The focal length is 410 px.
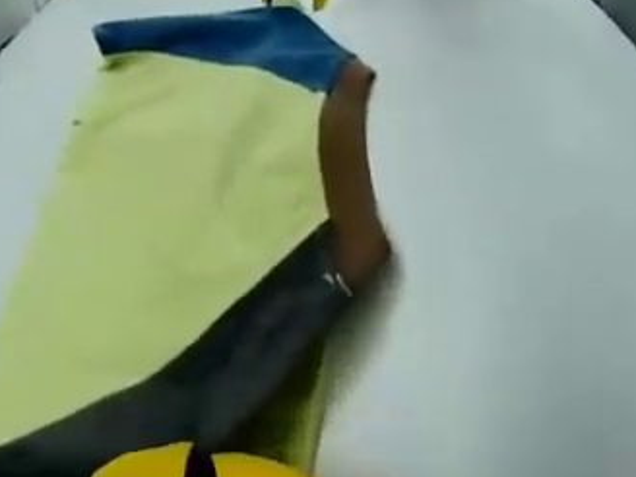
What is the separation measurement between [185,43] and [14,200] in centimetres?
20.0

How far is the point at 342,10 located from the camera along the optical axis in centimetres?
26.8

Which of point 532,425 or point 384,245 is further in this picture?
point 384,245

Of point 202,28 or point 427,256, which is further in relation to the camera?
point 202,28

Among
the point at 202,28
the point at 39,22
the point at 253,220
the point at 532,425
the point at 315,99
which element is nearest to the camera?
the point at 532,425

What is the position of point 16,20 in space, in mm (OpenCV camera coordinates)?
(-977, -806, 1004)

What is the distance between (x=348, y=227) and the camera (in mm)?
166

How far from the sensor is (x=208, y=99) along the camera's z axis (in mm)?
246

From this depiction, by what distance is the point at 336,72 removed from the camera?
22.1cm

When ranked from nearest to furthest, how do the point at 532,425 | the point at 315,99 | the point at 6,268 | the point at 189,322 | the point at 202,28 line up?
the point at 532,425
the point at 189,322
the point at 315,99
the point at 6,268
the point at 202,28

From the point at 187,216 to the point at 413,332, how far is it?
0.397 feet

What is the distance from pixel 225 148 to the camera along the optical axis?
0.702ft

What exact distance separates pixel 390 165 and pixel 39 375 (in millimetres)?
200

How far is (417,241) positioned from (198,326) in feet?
0.306

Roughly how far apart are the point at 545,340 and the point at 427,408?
0.047 meters

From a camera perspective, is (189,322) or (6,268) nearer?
(189,322)

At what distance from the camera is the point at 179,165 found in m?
0.219

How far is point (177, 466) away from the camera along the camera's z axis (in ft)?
0.278

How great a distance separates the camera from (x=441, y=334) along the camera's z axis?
0.136 meters

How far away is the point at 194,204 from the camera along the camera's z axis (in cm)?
19.8

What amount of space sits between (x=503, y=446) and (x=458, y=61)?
18.6cm

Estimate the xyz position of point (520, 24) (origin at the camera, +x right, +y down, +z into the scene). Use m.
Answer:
(0.135, -0.130, 0.210)

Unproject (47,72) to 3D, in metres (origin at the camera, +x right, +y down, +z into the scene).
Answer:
(-0.369, -0.251, 0.465)
